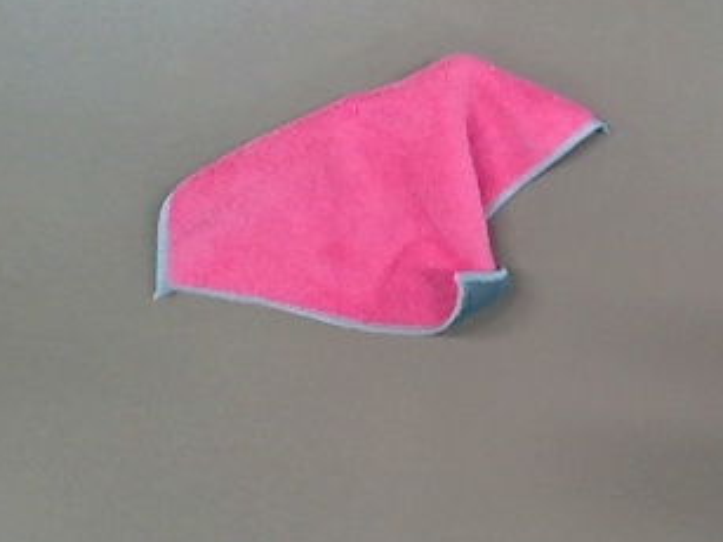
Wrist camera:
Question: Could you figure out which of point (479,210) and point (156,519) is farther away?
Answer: point (156,519)

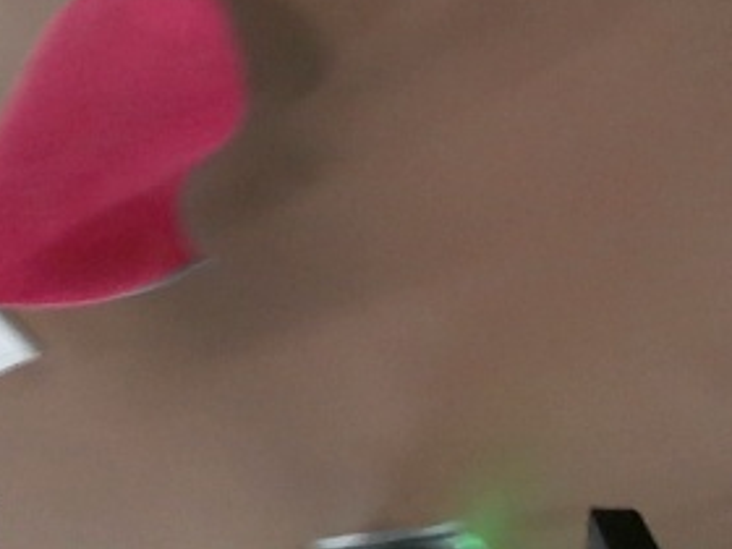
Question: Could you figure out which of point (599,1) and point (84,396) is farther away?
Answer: point (84,396)

